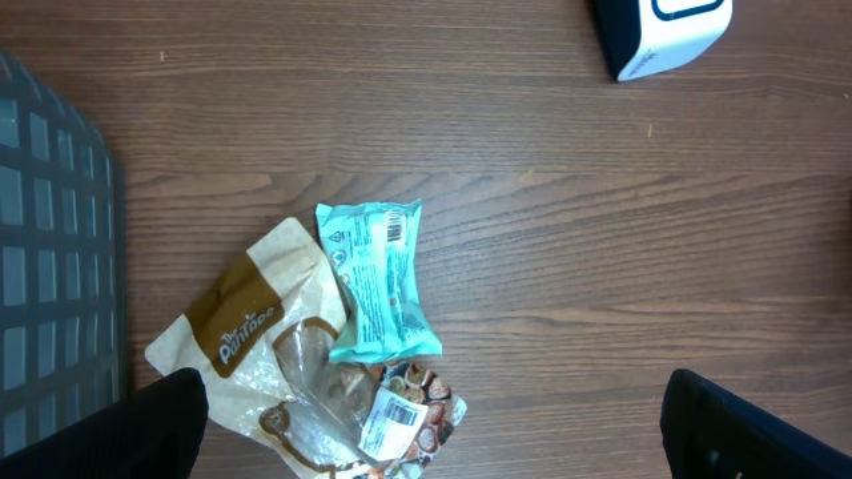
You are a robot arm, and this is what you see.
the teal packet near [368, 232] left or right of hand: Left
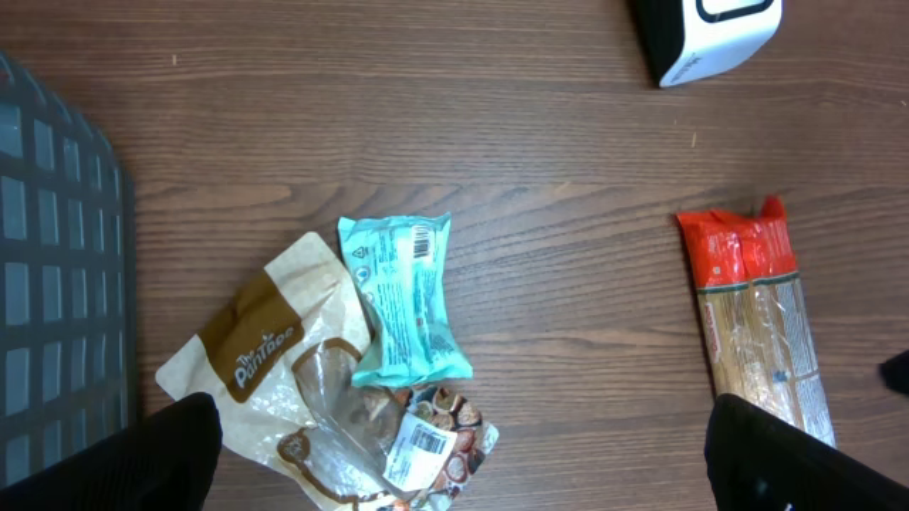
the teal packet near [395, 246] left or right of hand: Left
